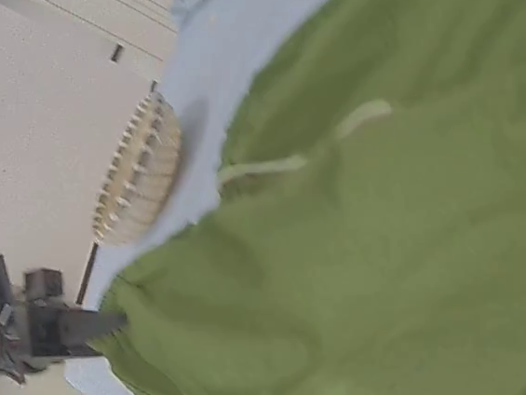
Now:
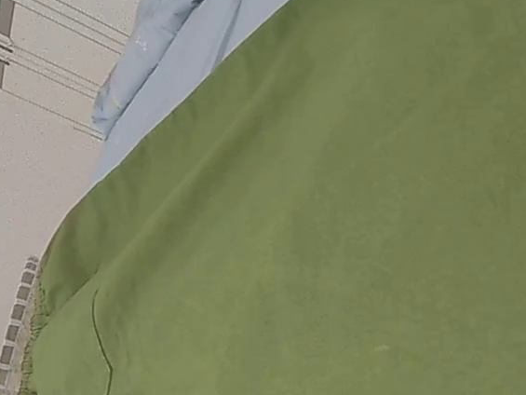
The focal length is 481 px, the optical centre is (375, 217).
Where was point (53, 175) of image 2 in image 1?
[86, 93]
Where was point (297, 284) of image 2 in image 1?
out of view
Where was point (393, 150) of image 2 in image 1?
out of view
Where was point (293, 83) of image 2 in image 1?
out of view
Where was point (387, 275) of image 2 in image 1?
out of view
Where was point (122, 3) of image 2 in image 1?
out of view
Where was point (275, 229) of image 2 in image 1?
out of view
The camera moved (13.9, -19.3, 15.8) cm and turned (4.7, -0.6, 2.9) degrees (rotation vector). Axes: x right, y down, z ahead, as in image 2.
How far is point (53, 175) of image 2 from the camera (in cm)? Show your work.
Match in image 1: (86, 93)
Lens distortion: too large to triangulate
Estimated depth ≈ 246.0 cm
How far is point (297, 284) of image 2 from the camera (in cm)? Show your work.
Match in image 1: out of view, so can't triangulate
Estimated depth ≈ 15.0 cm
